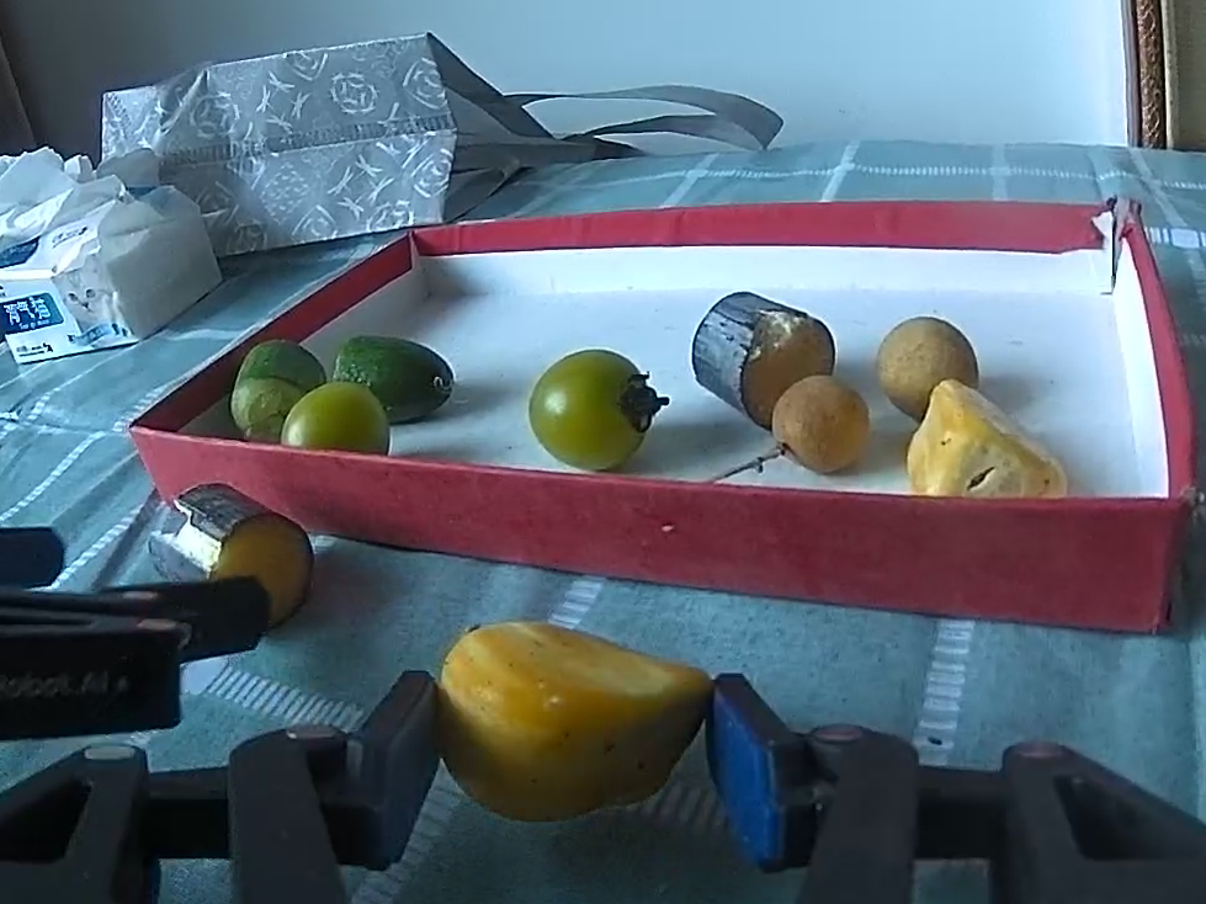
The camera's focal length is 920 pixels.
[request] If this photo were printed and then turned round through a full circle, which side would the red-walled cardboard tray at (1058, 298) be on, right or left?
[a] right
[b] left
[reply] a
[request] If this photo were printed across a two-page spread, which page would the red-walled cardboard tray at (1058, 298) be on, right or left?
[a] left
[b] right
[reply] b
